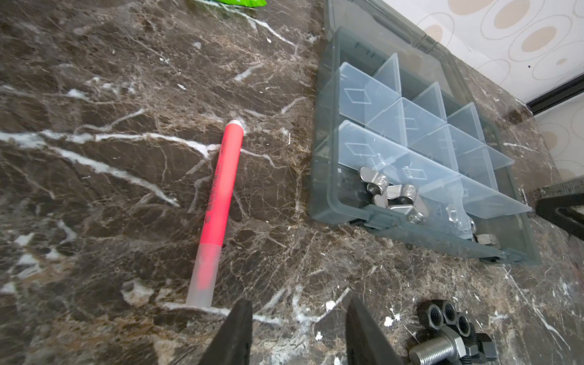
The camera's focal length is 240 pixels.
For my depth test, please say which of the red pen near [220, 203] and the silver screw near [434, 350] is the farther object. The more distant is the silver screw.
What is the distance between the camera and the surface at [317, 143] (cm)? Approximately 22.7 cm.
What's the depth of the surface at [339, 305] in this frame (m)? Roughly 0.200 m from the viewpoint.
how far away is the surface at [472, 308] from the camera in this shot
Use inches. Roughly 10.5 in.
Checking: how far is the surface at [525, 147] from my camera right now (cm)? Roughly 51.4 cm.
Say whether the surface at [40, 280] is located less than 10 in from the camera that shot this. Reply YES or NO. YES
